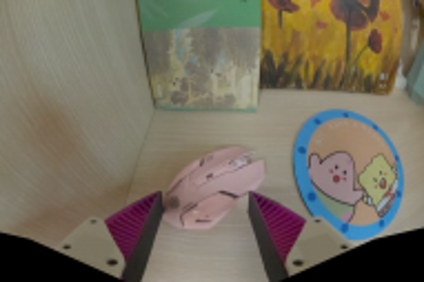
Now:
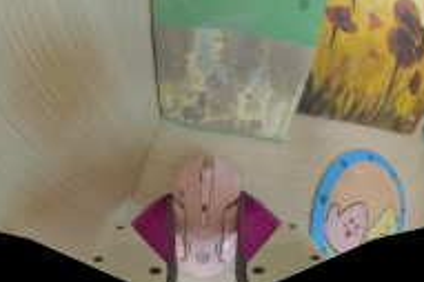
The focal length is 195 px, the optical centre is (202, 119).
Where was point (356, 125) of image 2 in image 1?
[325, 91]
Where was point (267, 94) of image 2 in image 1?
[232, 70]
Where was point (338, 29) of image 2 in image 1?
[283, 12]
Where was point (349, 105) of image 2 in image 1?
[312, 73]
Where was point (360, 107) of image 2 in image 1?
[323, 73]
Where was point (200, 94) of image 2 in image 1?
[182, 80]
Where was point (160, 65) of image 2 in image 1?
[150, 62]
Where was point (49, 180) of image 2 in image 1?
[73, 122]
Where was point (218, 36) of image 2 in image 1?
[188, 33]
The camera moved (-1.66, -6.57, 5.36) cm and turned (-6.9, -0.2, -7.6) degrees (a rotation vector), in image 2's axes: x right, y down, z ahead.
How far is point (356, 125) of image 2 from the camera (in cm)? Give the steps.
In image 1: (325, 91)
Lens distortion: too large to triangulate
Depth by eye ≈ 24.1 cm
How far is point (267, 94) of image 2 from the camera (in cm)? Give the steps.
In image 1: (232, 70)
Lens distortion: small
With the camera's turn undone = (232, 70) rotated by (6.9, 0.2, 7.6) degrees = (242, 49)
Parallax in y = 49 - 94 = -45 px
Pixels from centre = 49 - 119 = -70 px
Depth = (focal length * move down - pixels from centre * move ahead) / parallax = (195 * (-6.57) - (-70) * 5.36) / (-45) = (-1281.15 - (-375.2)) / (-45) = -905.95 / (-45) = 20.1 cm
